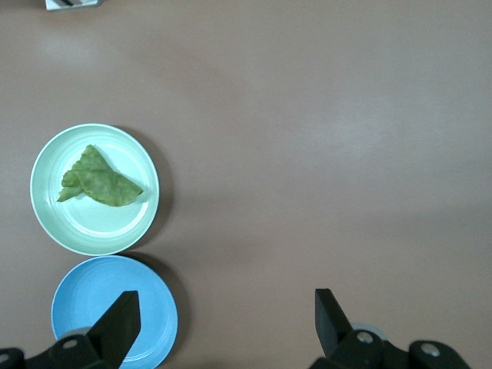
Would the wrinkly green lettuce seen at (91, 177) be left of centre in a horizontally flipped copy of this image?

no

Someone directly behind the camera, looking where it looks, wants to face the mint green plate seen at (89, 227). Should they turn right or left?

left

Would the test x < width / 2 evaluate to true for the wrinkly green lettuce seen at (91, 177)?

yes

